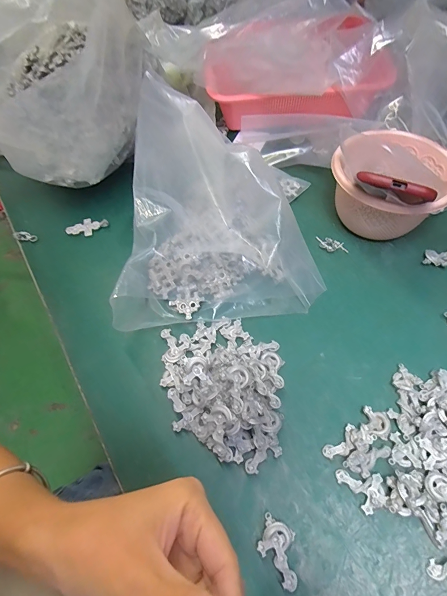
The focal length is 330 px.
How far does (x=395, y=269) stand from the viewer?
1.421 ft

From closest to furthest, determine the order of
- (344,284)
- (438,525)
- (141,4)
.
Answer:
(438,525) → (344,284) → (141,4)

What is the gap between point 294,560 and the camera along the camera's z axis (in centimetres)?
27.4

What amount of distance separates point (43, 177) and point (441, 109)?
1.859 feet

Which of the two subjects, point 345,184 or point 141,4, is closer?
point 345,184

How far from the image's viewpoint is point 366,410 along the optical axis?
32.9 cm

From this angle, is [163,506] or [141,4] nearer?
[163,506]

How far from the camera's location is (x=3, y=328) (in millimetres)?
1277

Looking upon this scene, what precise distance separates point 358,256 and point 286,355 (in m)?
0.180

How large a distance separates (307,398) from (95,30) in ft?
1.353

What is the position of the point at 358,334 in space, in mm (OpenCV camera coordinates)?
(156, 42, 383)

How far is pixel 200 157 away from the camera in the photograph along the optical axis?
0.418 metres

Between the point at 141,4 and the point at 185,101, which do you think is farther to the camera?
the point at 141,4

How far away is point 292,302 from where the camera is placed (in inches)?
15.72

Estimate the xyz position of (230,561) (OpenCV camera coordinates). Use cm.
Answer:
(0.3, 13.0, 16.3)

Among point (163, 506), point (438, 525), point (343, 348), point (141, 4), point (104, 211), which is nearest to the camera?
point (163, 506)

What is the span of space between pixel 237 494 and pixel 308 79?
1.947 ft

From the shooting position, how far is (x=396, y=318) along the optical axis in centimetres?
39.3

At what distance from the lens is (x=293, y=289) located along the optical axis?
401 millimetres

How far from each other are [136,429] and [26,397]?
3.217ft

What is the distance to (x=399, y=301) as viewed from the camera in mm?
405

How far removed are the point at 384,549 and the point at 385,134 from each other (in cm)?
46.8

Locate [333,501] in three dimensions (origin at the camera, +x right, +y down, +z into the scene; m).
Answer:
(0.098, 0.182, 0.297)
